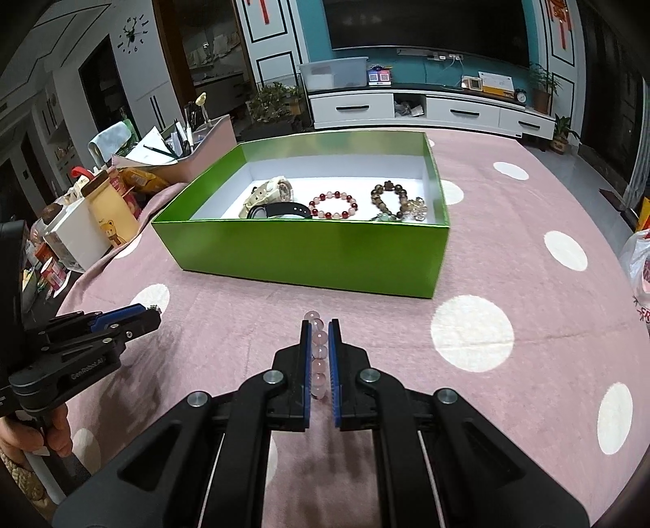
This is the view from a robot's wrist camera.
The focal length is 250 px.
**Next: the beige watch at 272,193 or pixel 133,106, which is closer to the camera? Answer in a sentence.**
The beige watch at 272,193 is in front.

